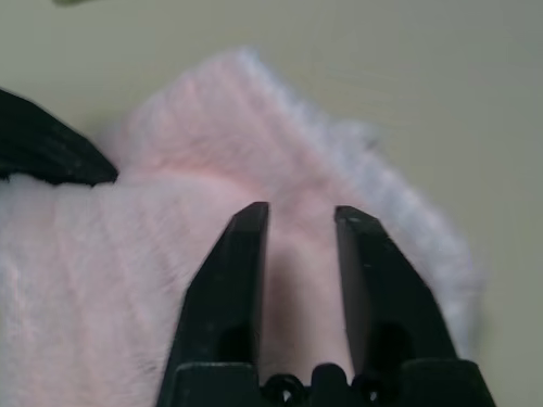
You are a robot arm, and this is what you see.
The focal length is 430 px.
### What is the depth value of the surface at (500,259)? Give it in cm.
Looks like 17.4 centimeters.

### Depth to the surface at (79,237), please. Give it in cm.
14.0 centimeters from the camera.

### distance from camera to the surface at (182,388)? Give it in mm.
It's roughly 63 millimeters from the lens.

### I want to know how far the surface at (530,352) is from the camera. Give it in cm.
15.0 centimeters from the camera.

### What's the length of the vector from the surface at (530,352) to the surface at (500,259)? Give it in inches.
Best guess: 1.5 inches.

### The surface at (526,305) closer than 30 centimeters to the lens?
Yes

